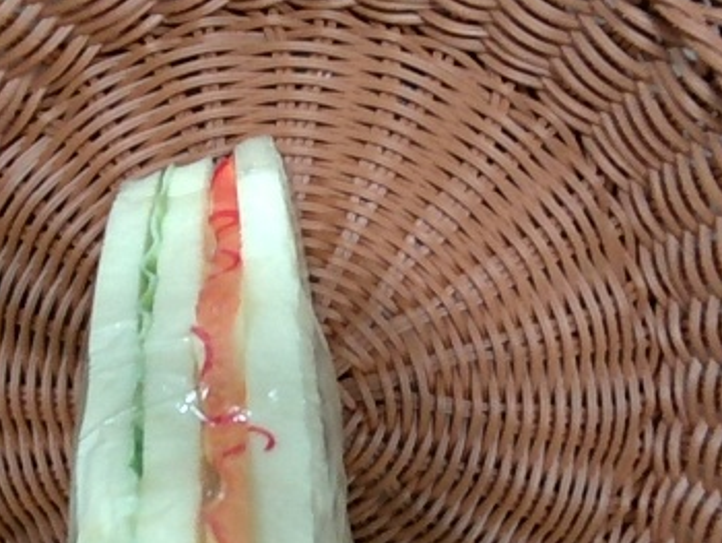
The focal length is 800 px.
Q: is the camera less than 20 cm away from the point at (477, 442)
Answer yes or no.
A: no
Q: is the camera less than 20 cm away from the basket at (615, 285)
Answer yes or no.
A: no
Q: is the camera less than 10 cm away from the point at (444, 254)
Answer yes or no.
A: no
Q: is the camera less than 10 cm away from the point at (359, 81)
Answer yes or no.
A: no
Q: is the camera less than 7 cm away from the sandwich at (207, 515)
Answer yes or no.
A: no
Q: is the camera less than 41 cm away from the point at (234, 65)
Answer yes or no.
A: yes
